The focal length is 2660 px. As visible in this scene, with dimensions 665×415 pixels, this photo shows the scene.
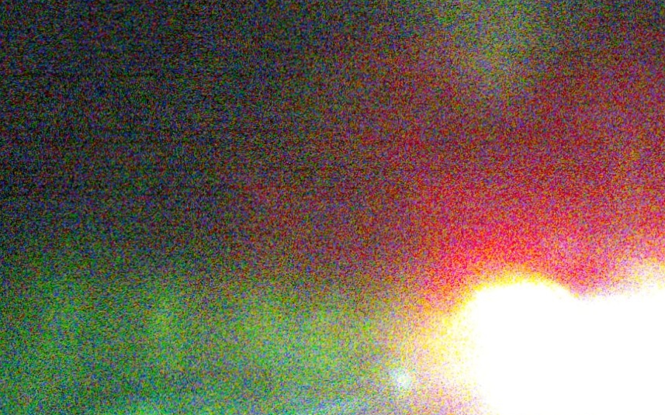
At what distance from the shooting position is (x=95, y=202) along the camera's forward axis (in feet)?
105

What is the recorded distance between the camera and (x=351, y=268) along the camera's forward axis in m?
39.9

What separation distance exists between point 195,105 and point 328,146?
4193 millimetres

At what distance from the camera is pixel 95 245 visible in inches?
1272

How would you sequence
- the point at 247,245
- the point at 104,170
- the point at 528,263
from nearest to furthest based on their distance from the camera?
the point at 528,263
the point at 247,245
the point at 104,170

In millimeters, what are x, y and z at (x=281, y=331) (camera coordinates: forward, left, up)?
(38988, 747, -1808)

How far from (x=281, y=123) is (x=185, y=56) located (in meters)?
3.20

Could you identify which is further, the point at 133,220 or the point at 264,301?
the point at 264,301

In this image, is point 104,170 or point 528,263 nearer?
point 528,263

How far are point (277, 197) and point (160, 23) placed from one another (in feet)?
19.2

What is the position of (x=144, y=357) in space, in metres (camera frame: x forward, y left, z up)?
(30.90, 2.17, -1.72)

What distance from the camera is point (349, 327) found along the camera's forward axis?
39.5 metres

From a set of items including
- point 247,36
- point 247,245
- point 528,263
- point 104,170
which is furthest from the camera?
point 104,170

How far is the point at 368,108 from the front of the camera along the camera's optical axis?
3596 centimetres

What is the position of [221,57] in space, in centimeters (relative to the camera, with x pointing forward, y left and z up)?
(3207, 133, 179)

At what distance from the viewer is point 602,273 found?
645 inches

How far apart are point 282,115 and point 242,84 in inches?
26.1

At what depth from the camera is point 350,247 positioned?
4056 cm

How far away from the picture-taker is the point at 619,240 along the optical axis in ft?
54.4

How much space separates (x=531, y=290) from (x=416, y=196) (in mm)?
25362

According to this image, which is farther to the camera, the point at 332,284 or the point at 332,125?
the point at 332,284

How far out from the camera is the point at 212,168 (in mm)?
34672

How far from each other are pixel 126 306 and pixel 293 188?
8.73ft
